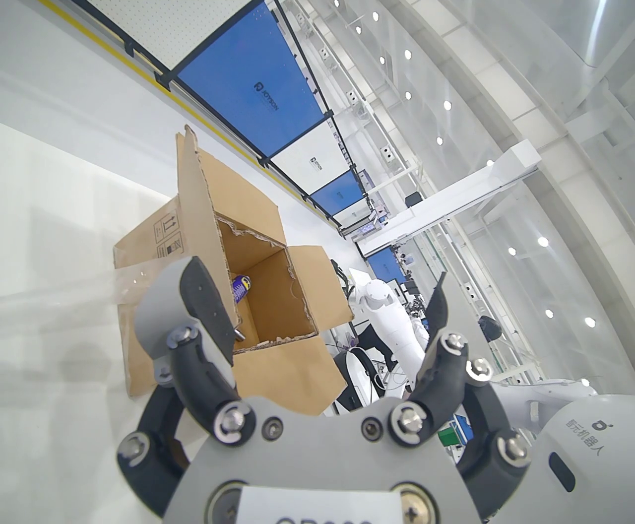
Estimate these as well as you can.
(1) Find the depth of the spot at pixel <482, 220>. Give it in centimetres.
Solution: 668.8 cm
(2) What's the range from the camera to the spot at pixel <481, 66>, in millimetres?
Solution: 4611 mm
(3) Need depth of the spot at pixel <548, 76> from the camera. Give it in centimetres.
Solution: 376.8 cm
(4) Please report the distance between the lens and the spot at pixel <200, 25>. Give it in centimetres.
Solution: 165.7 cm
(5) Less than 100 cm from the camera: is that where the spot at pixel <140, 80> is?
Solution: No
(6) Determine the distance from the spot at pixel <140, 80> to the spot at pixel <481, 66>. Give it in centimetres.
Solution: 618.2 cm
